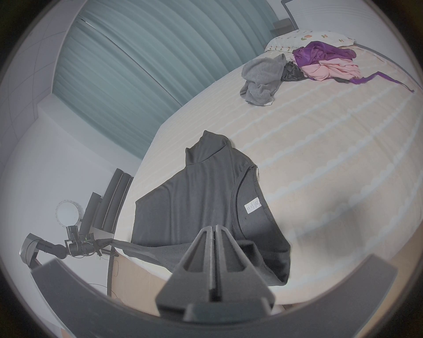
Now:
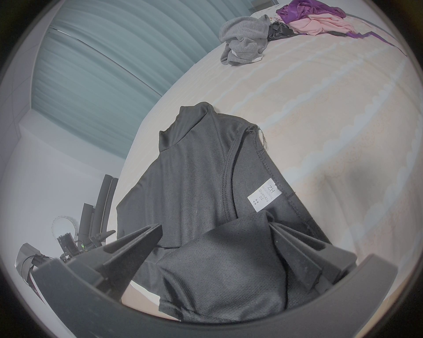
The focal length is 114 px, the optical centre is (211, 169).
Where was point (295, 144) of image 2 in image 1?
[274, 180]
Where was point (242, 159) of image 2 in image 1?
[244, 184]
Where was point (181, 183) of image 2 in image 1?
[204, 192]
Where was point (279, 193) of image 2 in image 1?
[260, 205]
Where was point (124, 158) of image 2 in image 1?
[139, 157]
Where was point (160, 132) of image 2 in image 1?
[187, 149]
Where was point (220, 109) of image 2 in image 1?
[235, 144]
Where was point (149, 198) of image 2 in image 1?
[175, 198]
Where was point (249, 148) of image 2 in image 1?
[249, 178]
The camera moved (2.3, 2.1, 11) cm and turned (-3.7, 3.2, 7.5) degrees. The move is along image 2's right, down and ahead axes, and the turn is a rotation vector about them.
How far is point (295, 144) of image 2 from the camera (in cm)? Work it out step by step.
In image 1: (274, 180)
Lens distortion: too large to triangulate
Depth ≈ 10.6 cm
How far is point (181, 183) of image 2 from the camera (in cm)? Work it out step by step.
In image 1: (204, 192)
Lens distortion: small
Without the rotation = (204, 192) rotated by (3.7, -3.2, -7.5) degrees = (200, 186)
Disparity in x = 200 − 181 = 19 px
Pixels from centre = 200 − 211 = -11 px
Depth = (focal length × move right − pixels from centre × move ahead) / disparity = (114 × 2.3 − (-11) × 11) / 19 = (262.2 − (-121)) / 19 = 383.2 / 19 = 20.2 cm
